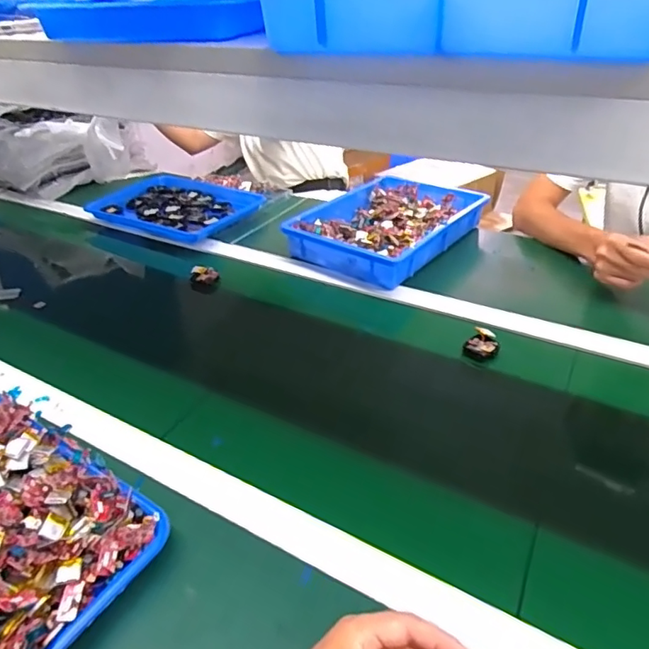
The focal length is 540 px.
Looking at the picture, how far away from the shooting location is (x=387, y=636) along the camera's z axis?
38.5cm

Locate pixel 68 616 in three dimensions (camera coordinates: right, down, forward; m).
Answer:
(-0.197, 0.219, 0.432)

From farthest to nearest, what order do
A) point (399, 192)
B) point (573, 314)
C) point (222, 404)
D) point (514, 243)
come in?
point (399, 192) > point (514, 243) > point (573, 314) > point (222, 404)

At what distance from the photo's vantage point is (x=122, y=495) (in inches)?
19.89

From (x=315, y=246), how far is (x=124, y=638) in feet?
2.022

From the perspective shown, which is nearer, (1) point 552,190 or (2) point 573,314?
(2) point 573,314

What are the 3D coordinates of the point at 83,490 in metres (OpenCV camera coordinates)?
(-0.223, 0.150, 0.508)

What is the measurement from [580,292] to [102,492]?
753 millimetres

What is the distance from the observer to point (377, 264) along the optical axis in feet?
2.741

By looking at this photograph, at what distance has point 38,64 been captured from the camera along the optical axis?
0.399m

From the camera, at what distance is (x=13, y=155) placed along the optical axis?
1.119m

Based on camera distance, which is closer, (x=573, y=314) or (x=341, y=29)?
(x=341, y=29)

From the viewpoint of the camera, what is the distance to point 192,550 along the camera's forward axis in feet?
1.630

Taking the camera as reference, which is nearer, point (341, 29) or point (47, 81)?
point (341, 29)

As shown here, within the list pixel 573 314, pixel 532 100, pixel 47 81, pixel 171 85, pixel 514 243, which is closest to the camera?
pixel 532 100

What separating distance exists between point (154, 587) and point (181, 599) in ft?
0.081

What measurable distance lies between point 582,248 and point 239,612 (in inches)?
29.32

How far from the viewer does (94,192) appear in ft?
4.250

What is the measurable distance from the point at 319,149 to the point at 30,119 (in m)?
0.670

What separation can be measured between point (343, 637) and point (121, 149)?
110.5cm

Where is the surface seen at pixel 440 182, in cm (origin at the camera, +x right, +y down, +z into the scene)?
(53.3, -67.1, 245.4)

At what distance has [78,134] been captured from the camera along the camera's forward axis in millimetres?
1096

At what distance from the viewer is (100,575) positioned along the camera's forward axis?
18.28 inches
